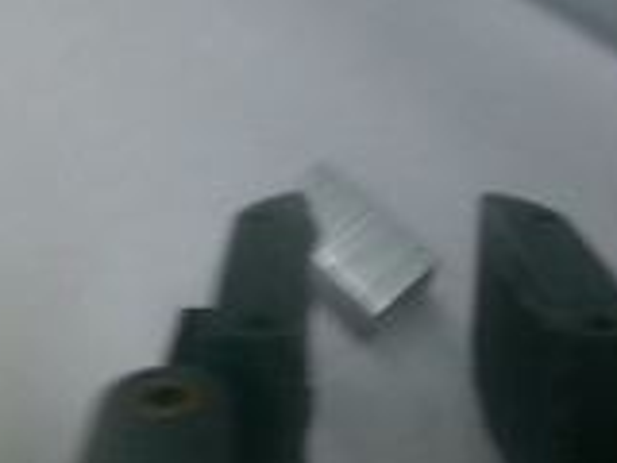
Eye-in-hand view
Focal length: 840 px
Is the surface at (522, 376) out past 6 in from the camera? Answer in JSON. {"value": false}
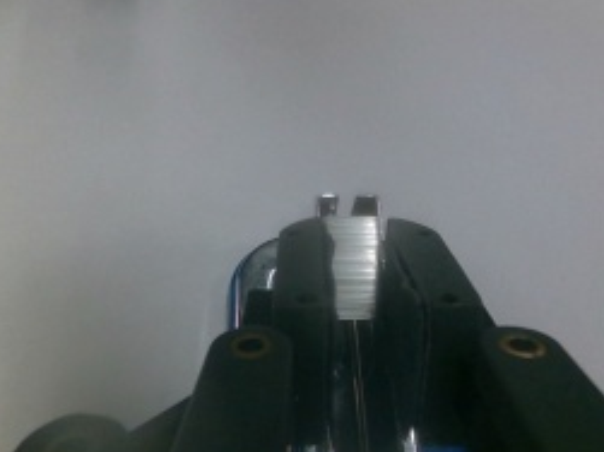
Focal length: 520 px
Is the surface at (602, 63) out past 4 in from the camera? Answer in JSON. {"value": true}
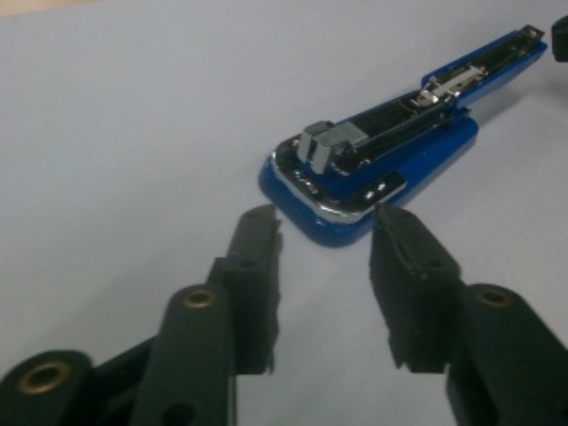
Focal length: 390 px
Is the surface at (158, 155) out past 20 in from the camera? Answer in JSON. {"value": false}
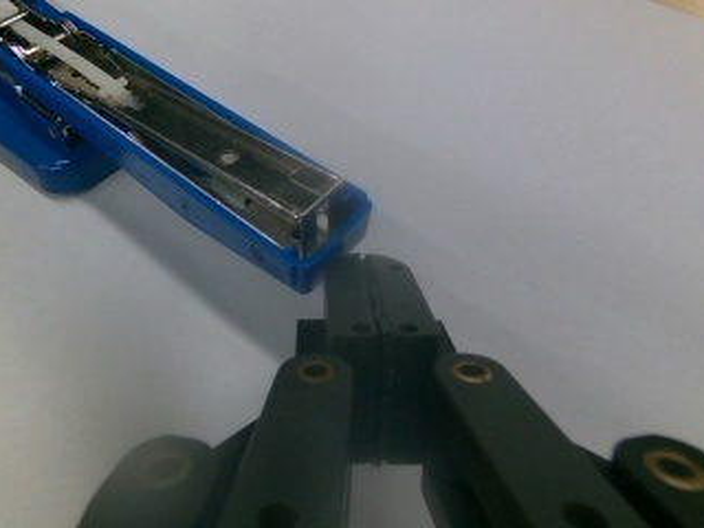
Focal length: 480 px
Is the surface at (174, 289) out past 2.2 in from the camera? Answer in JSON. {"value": true}
